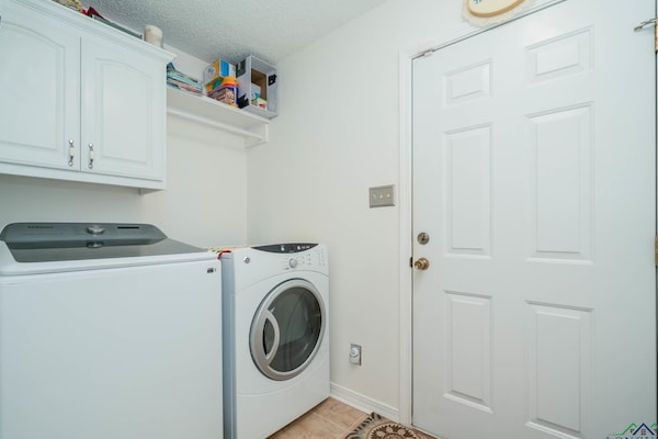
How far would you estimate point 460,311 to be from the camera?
4.80 ft

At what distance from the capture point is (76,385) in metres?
0.96

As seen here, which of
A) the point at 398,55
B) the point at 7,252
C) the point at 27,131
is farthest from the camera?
the point at 398,55

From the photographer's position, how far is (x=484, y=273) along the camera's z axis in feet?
4.57

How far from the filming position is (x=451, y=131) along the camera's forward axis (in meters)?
1.49

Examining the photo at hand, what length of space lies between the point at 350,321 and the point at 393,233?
0.63 m

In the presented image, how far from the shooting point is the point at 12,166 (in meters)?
1.22

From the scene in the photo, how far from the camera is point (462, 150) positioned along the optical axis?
1.45 metres

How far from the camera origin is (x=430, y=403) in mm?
1552

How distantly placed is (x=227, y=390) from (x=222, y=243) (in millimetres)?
1205

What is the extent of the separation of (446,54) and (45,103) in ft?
6.12

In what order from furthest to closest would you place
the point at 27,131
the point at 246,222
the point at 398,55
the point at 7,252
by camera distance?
the point at 246,222 → the point at 398,55 → the point at 27,131 → the point at 7,252

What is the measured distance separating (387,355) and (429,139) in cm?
122

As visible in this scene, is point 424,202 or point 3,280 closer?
point 3,280

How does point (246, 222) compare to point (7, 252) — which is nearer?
point (7, 252)

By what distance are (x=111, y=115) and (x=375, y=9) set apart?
61.8 inches

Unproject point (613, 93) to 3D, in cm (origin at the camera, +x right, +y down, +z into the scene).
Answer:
(108, -47, 111)

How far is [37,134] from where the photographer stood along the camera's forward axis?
4.14ft

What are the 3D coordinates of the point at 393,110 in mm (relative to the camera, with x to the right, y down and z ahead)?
(366, -623, 1683)

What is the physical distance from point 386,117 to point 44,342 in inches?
68.2

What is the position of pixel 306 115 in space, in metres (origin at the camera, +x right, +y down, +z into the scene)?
(-0.16, -0.74, 2.12)

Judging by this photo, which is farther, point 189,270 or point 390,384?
point 390,384

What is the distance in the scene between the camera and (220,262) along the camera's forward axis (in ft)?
4.66
